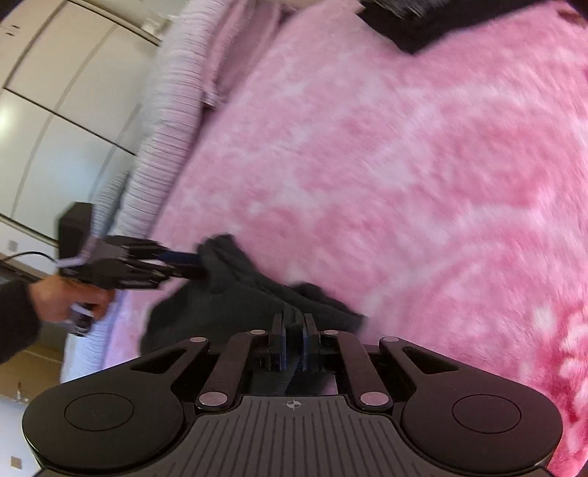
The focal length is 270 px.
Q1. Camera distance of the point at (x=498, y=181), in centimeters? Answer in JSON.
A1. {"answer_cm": 16.6}

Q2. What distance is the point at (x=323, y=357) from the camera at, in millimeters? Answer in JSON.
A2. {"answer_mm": 96}

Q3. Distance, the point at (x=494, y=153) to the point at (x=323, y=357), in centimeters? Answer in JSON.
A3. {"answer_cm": 21.9}

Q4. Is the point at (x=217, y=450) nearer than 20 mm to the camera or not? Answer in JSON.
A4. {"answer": false}

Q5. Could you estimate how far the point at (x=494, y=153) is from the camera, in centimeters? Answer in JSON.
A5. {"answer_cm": 17.2}

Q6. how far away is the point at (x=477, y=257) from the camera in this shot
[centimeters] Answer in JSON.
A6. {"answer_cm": 16.6}

